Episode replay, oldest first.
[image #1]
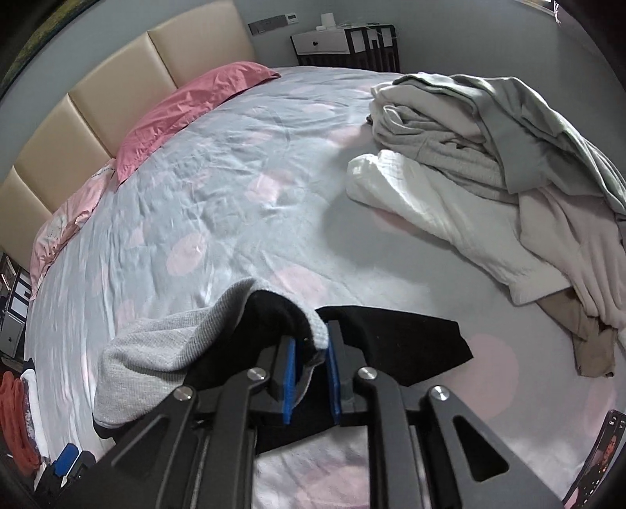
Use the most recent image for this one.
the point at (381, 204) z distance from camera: 0.226 meters
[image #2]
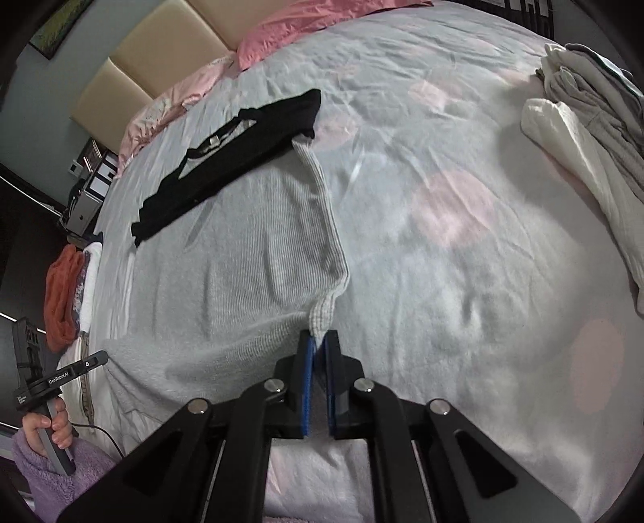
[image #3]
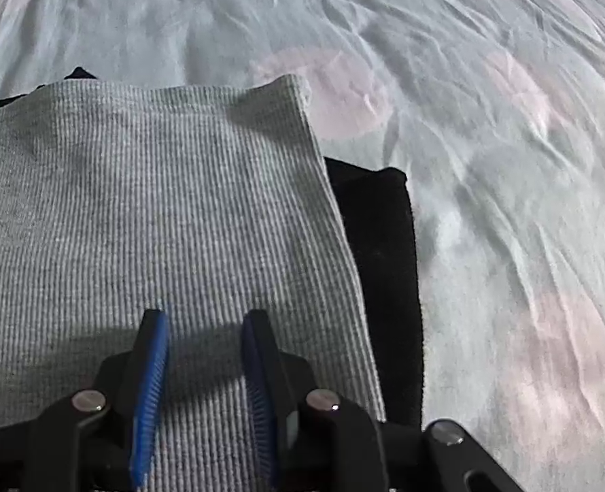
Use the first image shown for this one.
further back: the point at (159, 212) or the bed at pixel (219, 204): the point at (159, 212)
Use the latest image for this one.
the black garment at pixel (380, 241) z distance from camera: 0.145 meters
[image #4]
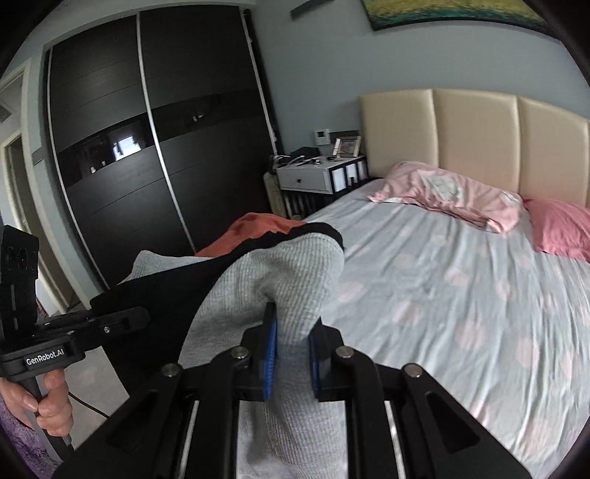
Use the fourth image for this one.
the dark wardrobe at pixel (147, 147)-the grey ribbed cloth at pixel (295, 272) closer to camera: the grey ribbed cloth
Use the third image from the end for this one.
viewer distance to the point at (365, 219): 0.202 meters
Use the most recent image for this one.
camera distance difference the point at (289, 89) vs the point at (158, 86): 0.429 meters
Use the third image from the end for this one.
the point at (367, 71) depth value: 0.294 meters
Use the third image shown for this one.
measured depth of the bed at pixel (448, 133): 0.199 meters
